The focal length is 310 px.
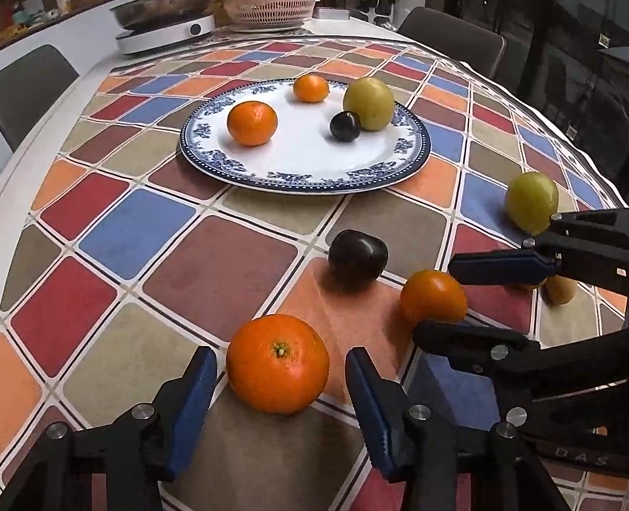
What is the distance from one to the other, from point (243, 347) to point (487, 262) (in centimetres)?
12.1

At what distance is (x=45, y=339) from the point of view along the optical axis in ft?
0.404

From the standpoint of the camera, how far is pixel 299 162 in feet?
0.730

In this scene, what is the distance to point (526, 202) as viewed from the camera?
0.180 meters

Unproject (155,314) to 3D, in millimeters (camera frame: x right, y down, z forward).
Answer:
(-83, 30, 143)

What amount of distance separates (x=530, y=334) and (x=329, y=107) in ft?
0.879

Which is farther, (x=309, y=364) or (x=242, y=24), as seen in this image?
(x=242, y=24)

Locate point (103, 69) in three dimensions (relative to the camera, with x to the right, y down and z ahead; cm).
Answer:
(-46.3, -44.3, 48.3)

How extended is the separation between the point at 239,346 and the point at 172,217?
0.120 metres

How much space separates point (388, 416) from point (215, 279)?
0.382 feet

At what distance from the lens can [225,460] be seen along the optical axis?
10.3 centimetres

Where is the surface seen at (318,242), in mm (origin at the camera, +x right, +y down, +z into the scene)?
(3, -8, 180)

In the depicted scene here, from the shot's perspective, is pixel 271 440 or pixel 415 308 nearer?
pixel 271 440

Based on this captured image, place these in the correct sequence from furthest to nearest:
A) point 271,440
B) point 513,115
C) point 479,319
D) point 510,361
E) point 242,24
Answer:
1. point 242,24
2. point 513,115
3. point 479,319
4. point 271,440
5. point 510,361

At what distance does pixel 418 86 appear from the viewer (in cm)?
38.1

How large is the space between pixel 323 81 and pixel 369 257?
0.230m

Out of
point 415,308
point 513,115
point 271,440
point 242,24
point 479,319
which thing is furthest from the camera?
point 242,24

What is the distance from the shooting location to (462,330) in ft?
0.363

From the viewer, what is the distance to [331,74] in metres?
0.372

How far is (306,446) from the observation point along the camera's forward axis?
111 millimetres

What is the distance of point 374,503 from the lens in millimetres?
96

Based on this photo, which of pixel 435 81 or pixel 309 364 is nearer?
pixel 309 364

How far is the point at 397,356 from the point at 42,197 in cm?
31.8
